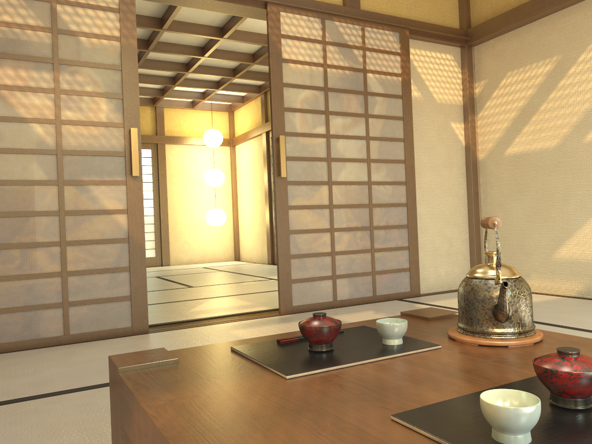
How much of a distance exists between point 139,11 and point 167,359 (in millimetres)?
5323

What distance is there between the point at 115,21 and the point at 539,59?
10.7 feet

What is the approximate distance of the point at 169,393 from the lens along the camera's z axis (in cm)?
93

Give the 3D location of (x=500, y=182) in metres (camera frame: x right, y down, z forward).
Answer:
(1.82, -0.35, 4.55)

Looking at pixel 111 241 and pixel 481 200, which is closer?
pixel 111 241

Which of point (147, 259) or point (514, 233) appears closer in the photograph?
point (514, 233)

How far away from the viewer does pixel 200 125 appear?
31.8ft

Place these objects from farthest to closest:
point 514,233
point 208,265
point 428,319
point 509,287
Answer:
point 208,265, point 514,233, point 428,319, point 509,287

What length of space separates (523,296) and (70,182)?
105 inches

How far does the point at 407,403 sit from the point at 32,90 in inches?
116

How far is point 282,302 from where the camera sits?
12.1 ft

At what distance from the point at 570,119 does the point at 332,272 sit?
2.18 metres

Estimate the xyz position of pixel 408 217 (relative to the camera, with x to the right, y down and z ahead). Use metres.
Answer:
(0.94, -0.04, 4.28)

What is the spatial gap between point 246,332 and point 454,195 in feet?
8.27

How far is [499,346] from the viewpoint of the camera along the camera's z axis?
1.16 m

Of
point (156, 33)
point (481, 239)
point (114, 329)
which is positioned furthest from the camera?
point (156, 33)

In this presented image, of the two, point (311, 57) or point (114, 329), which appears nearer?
point (114, 329)

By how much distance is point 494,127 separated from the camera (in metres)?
4.59

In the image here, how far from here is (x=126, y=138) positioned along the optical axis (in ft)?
10.5

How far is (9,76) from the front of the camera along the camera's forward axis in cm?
293

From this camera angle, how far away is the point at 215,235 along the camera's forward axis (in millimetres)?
9784

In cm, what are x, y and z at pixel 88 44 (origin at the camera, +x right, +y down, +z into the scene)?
(-127, -109, 313)

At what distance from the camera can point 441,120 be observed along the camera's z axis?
4.63m
